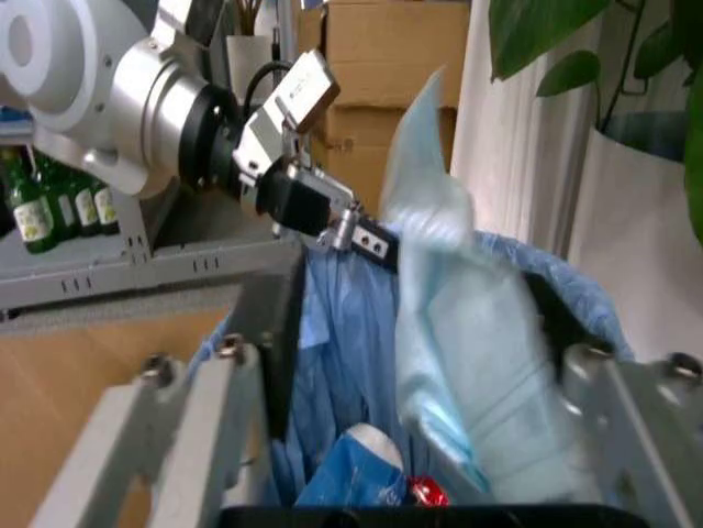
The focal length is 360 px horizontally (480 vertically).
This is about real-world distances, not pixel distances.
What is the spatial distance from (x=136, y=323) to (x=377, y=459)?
0.893m

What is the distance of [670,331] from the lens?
39.6cm

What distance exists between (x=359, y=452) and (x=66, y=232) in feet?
3.671

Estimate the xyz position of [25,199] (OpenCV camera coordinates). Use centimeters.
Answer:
(-86.7, -13.6, 93.9)

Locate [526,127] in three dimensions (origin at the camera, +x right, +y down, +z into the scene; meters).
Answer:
(0.346, -0.204, 0.685)

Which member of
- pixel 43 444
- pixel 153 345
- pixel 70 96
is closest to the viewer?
pixel 70 96

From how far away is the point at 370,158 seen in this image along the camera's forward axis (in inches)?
36.28

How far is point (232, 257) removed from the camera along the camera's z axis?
3.359 feet

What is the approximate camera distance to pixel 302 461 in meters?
0.312

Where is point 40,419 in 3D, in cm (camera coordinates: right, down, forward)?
(-64.7, 23.9, 73.3)

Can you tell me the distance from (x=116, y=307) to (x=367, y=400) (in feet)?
3.125

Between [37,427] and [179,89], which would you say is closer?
[179,89]

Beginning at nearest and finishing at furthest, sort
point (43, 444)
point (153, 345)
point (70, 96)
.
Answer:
point (70, 96), point (43, 444), point (153, 345)

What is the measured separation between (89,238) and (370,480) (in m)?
1.104

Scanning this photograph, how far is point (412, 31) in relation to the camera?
816 mm

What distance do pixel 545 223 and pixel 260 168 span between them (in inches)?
28.10

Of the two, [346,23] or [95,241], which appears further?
[95,241]

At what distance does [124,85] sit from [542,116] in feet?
2.250

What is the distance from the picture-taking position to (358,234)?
27.6 cm

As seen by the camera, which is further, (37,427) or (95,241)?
(95,241)

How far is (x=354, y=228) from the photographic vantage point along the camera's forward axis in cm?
27.5

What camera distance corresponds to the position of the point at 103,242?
3.368ft

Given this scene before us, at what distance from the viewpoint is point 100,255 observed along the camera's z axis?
3.211ft
